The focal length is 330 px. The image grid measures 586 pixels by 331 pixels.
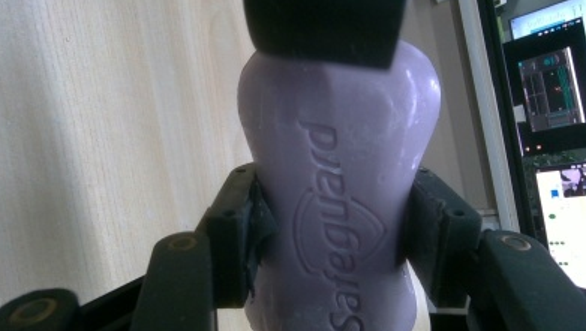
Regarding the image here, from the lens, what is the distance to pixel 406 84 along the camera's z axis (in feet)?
0.22

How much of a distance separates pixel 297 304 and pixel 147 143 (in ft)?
0.44

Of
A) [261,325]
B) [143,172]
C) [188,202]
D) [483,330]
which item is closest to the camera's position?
[483,330]

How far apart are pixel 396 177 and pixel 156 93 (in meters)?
0.16

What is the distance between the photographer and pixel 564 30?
1.04 metres

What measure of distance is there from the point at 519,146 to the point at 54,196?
3.376 feet

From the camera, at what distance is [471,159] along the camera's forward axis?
106.7 centimetres

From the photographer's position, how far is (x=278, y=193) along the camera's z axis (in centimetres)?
7.8

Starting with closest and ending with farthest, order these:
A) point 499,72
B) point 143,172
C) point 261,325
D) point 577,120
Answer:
point 261,325 < point 143,172 < point 499,72 < point 577,120

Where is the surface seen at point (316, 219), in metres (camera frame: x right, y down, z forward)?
(0.006, 0.013, 0.077)

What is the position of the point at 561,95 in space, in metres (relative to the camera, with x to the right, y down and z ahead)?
(0.877, -0.230, 1.040)

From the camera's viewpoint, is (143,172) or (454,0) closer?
(143,172)

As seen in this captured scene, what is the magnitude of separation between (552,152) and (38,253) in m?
1.34

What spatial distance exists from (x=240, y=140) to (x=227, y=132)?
0.01 m

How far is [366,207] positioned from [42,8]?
16.7 cm

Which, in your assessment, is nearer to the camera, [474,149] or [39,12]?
[39,12]

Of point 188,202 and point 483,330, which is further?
point 188,202

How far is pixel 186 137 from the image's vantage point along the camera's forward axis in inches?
7.89

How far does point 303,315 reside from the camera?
8.2 centimetres

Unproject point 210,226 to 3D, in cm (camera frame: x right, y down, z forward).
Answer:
(-1.7, 1.3, 6.9)

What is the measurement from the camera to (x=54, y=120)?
0.473ft

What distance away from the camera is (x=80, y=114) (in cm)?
15.3

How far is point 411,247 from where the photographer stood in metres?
0.08
